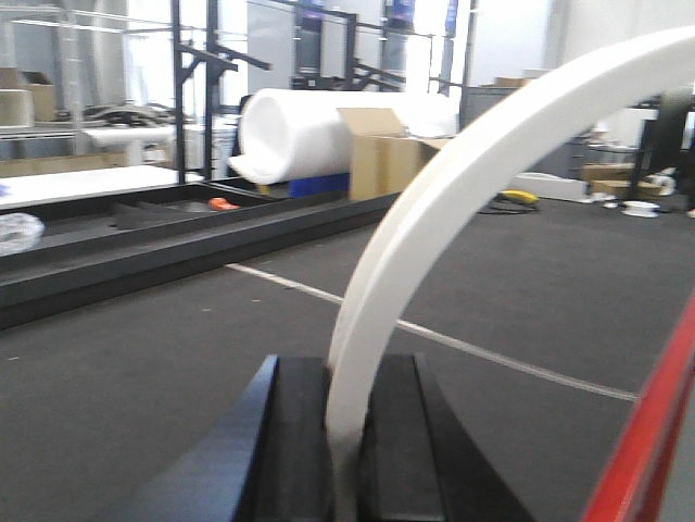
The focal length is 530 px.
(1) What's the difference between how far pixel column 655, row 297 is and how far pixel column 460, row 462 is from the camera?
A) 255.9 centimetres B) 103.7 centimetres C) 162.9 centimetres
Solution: B)
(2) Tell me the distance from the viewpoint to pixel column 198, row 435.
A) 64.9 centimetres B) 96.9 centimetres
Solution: A)
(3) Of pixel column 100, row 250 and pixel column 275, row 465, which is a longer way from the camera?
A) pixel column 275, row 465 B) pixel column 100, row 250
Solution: B)
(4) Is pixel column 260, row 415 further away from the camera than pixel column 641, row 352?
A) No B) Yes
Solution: A)
